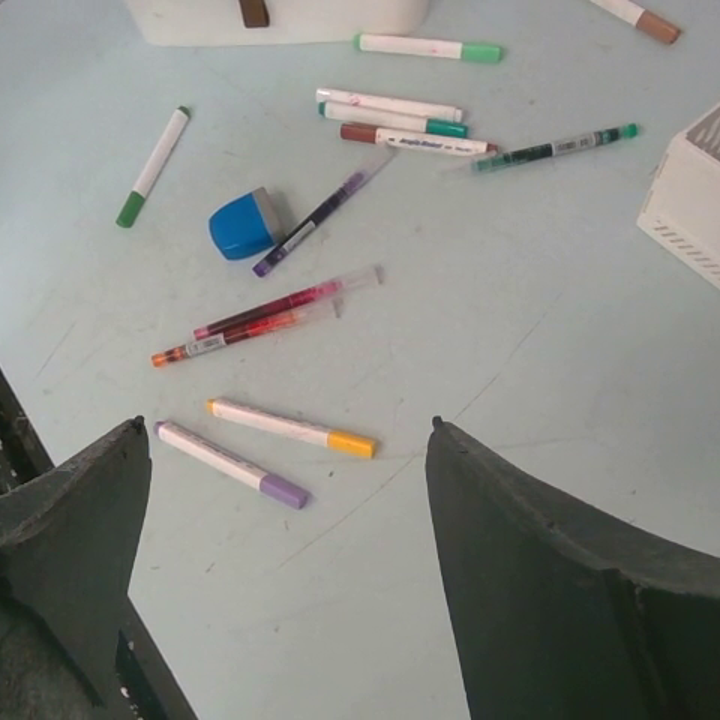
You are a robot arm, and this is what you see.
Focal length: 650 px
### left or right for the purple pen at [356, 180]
The answer is right.

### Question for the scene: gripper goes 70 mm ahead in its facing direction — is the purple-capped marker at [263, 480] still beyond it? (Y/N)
Y

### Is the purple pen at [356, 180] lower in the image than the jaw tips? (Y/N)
N.

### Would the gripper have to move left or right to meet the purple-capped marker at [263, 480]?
Easy: left.

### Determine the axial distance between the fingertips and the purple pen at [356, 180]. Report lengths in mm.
Still 342 mm.

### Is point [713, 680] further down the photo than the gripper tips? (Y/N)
Y.

